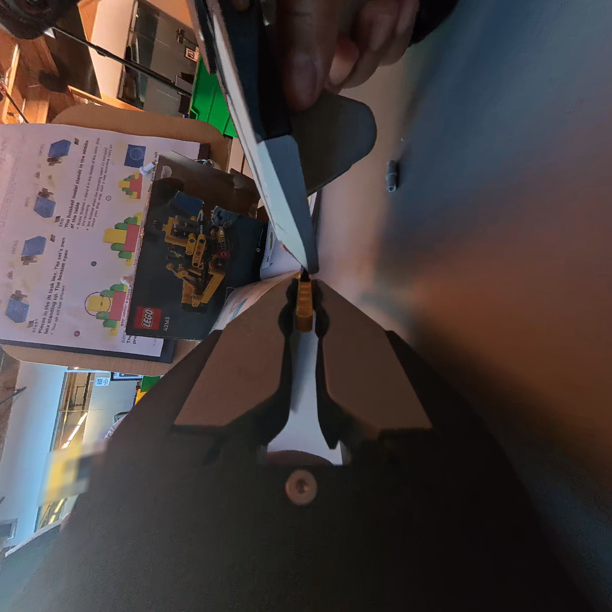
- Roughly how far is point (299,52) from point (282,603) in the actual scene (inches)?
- Just about 5.7 inches.
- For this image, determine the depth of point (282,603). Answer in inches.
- The camera is 1.5 inches from point (282,603).
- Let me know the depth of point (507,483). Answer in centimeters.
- The camera is 5.4 centimeters from point (507,483).
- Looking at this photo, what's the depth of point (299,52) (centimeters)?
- Around 9.3 centimeters.
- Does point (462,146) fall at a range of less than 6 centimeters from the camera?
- Nope
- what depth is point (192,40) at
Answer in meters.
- 4.764 meters.
